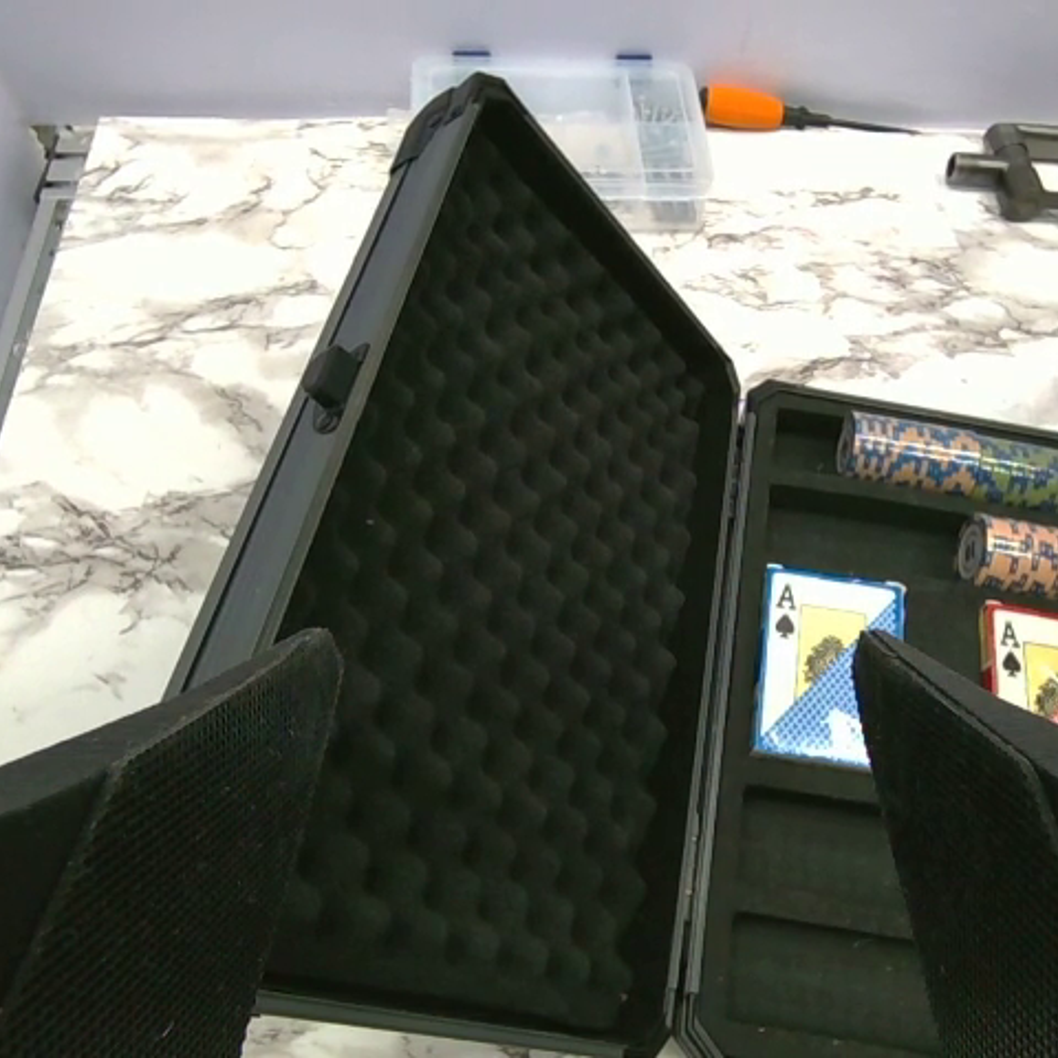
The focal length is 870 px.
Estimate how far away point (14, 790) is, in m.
0.081
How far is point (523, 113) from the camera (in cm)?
35.2
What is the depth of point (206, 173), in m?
0.592
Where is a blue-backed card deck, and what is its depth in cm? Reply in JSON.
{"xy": [818, 616], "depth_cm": 40.3}
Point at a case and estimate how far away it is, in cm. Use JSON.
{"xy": [525, 497], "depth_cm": 34.7}
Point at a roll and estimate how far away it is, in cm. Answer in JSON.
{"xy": [907, 452], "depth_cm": 44.6}
